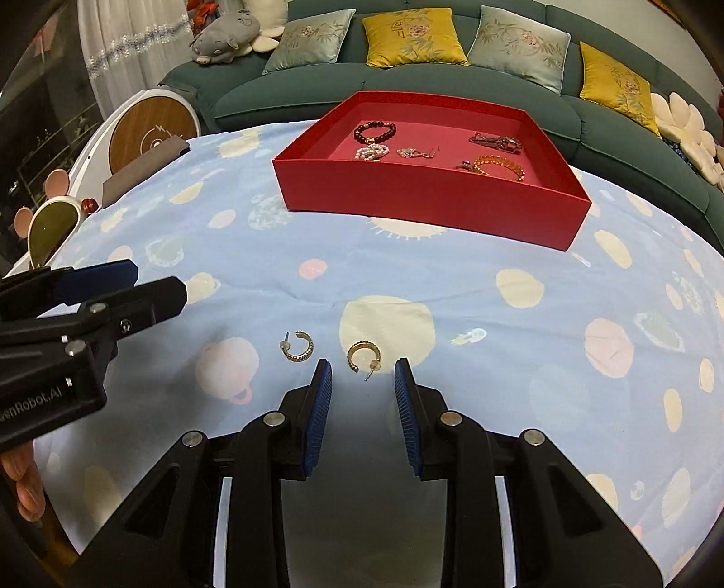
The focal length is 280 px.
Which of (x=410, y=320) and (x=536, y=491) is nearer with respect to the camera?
(x=536, y=491)

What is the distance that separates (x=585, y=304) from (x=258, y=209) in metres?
0.28

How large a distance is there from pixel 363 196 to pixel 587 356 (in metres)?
0.19

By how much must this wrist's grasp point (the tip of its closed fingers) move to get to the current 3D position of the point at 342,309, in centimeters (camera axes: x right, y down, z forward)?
(-1.3, -2.7, 3.4)

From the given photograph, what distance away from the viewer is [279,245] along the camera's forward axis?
0.20 metres

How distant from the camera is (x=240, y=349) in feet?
0.50

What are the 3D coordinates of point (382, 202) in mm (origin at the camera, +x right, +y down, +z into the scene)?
(14, -67, 198)

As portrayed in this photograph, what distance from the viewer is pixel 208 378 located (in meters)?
0.14

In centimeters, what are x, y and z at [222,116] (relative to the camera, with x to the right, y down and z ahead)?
(-60.8, -76.8, 92.1)

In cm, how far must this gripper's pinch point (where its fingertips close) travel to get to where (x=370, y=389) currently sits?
1.2

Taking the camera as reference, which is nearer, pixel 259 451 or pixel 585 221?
pixel 259 451

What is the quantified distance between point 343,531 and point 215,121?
1401 millimetres

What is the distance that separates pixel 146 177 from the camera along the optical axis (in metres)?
0.36

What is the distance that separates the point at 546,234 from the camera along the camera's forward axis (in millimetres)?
172

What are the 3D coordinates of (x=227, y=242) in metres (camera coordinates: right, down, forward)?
(-0.114, -0.043, 0.215)

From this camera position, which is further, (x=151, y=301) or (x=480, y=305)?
(x=480, y=305)

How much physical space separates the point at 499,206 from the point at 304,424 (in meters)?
0.18

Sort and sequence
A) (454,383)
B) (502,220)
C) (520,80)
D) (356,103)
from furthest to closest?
(520,80), (356,103), (502,220), (454,383)

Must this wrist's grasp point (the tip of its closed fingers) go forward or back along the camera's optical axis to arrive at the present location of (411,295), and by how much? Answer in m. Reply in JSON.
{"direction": "forward", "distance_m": 0.036}

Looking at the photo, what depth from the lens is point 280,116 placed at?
855mm

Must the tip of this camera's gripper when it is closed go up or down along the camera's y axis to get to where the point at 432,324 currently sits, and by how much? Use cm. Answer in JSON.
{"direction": "up", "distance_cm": 1.9}

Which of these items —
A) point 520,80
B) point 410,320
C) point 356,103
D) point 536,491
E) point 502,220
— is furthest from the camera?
point 520,80

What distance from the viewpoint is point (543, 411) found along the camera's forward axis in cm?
11.3

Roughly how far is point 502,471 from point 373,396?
77mm

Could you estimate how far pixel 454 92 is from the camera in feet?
2.08

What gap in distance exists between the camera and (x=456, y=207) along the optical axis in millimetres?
183

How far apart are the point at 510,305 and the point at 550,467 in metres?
0.12
